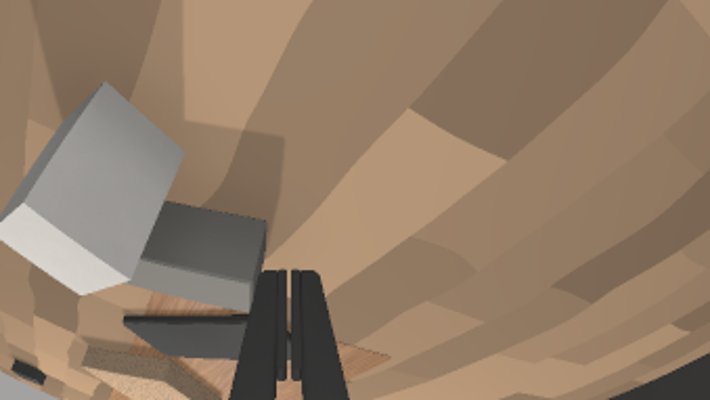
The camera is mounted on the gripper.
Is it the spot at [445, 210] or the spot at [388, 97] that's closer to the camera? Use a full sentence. Comparing how far the spot at [445, 210] and the spot at [388, 97] are from the camera, the nearer is the spot at [388, 97].
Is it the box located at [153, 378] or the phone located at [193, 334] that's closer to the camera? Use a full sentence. Comparing how far the box located at [153, 378] and the phone located at [193, 334] are from the camera, the nearer is the phone.
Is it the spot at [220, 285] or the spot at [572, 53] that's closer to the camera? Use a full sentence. Comparing how far the spot at [220, 285] and the spot at [572, 53] are from the camera, the nearer is the spot at [572, 53].
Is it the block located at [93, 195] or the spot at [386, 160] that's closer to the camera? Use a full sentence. Comparing how far the block located at [93, 195] and the spot at [386, 160] are from the camera, the nearer is the block located at [93, 195].
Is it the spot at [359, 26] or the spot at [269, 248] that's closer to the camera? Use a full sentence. Comparing how far the spot at [359, 26] and the spot at [269, 248] are from the camera, the nearer is the spot at [359, 26].
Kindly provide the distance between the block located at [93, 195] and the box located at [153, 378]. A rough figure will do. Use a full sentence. The distance of the block located at [93, 195] from the box located at [153, 378] is about 36 centimeters.
